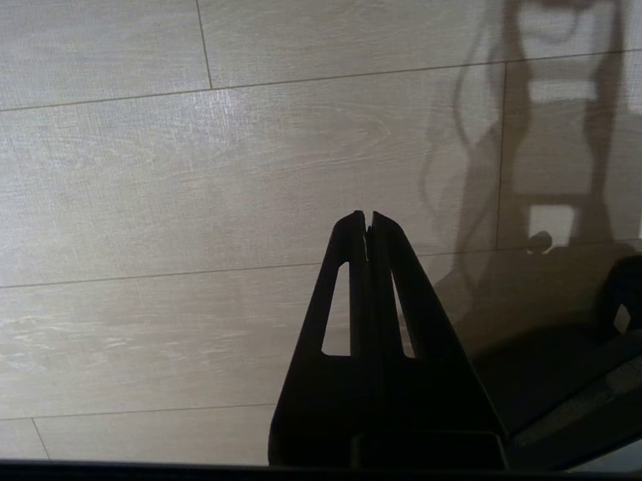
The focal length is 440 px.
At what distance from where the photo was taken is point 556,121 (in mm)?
431

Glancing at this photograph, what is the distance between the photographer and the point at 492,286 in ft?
1.637

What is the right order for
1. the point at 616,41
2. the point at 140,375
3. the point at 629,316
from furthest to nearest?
the point at 140,375
the point at 629,316
the point at 616,41

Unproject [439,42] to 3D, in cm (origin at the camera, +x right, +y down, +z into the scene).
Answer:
(11.2, -18.7, 40.8)

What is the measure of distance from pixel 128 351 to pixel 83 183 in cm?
21.7

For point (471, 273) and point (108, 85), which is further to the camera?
point (471, 273)

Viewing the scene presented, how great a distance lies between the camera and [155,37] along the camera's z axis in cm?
41.7

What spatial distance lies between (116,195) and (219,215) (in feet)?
0.371

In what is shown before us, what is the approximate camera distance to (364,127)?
44.0 cm

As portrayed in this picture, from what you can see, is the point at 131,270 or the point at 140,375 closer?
the point at 131,270

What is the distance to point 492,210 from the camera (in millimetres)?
466

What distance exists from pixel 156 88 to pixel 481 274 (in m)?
0.400

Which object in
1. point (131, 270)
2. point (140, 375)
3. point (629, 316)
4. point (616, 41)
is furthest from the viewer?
point (140, 375)

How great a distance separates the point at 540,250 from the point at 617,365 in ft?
0.626

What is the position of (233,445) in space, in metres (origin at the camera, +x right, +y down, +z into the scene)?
(-0.122, 0.284, 0.600)

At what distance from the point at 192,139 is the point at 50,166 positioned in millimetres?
160

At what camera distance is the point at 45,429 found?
1.977ft

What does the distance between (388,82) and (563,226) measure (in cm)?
24.9

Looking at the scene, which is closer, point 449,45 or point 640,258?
point 449,45

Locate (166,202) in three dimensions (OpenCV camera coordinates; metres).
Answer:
(-0.168, -0.042, 0.476)

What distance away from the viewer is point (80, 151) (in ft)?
1.508

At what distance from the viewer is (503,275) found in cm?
49.3

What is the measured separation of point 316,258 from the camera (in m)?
0.493
